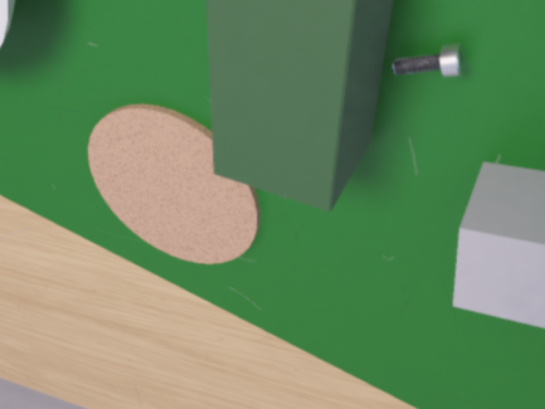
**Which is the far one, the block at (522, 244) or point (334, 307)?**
Point (334, 307)

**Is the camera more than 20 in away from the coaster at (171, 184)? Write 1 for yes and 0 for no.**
0

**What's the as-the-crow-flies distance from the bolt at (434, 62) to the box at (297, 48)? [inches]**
About 2.2 in

